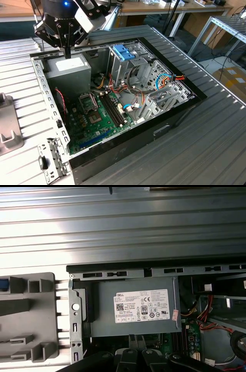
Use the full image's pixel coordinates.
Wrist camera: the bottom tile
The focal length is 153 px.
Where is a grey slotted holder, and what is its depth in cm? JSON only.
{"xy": [31, 318], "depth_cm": 36.6}
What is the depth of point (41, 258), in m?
0.381
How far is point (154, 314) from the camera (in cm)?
21.6
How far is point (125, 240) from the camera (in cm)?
38.2
